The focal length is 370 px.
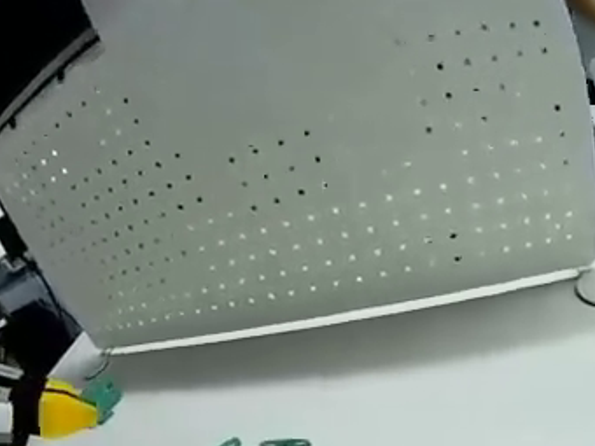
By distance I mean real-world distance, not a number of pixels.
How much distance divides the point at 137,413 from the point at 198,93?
1.191 feet

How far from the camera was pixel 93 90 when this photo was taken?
33.2 cm

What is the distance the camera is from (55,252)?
0.447 meters

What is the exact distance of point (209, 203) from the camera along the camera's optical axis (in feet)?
1.211

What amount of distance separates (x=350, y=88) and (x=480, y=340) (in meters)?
0.249

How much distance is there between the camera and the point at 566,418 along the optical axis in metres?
0.191

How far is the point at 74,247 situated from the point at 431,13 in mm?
490

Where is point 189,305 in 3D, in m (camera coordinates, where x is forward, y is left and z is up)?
(0.436, 0.133, -0.100)

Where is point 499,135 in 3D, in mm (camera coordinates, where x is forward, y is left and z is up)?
(286, -177, 84)

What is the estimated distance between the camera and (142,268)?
1.391 feet

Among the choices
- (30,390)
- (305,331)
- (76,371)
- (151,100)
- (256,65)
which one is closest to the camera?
(30,390)

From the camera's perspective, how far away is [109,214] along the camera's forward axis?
398 mm

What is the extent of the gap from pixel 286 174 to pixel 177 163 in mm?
110

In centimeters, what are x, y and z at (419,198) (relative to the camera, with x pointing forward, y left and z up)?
(32.7, -11.1, 2.5)

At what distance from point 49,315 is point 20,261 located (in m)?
0.625

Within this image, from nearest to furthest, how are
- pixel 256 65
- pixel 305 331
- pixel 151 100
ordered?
pixel 256 65 → pixel 151 100 → pixel 305 331

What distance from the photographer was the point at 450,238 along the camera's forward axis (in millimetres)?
336

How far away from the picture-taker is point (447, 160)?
1.006 ft

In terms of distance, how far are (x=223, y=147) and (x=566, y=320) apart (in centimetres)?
36.4

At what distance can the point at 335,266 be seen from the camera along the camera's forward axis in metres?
0.374

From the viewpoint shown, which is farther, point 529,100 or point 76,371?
point 76,371

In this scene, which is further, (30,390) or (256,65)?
(256,65)
